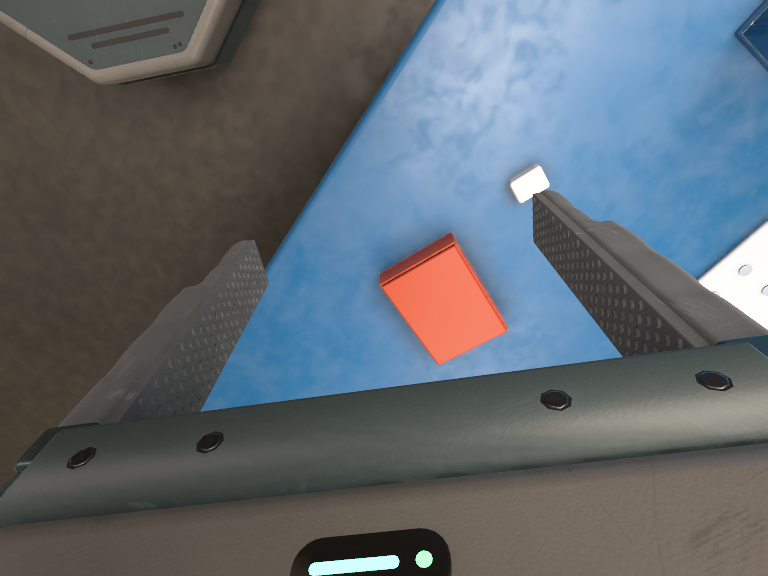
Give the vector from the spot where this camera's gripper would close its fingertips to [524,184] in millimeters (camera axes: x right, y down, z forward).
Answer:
(160, -99, 307)

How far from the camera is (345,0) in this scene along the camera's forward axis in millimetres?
1078

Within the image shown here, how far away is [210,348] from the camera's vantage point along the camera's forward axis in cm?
15.0

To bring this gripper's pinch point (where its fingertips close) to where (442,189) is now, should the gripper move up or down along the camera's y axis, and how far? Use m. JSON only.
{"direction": "up", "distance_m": 0.098}

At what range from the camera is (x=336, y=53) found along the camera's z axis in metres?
1.132

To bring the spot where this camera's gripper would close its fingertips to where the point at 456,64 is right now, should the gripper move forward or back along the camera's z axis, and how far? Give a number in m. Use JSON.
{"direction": "forward", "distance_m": 0.266}

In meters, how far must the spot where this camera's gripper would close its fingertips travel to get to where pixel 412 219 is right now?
0.355

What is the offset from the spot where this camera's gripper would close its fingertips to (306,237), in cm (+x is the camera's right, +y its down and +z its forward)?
(-10.5, -4.3, 36.0)

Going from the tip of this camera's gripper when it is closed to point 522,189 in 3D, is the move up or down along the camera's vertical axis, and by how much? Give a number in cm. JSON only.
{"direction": "up", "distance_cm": 9.4}

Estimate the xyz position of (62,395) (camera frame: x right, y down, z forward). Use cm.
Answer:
(-123.0, 41.1, 167.6)

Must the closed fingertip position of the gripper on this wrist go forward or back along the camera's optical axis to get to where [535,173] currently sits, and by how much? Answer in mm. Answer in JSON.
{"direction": "forward", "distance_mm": 301}

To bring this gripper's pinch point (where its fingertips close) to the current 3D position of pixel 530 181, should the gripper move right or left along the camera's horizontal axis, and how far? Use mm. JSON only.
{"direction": "right", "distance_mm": 167}

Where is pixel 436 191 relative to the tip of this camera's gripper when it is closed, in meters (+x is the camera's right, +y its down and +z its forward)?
(0.060, -0.096, 0.330)

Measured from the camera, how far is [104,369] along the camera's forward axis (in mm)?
1616

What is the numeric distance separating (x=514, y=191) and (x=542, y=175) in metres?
0.035

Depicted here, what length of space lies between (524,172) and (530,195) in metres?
0.028

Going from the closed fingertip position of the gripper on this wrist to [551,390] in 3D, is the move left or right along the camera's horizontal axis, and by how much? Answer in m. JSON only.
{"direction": "right", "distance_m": 0.023}

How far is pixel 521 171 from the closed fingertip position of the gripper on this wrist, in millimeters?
375

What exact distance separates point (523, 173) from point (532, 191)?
2.4 centimetres

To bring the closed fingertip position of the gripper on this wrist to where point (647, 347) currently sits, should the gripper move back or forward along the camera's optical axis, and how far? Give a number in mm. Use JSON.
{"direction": "back", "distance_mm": 96}
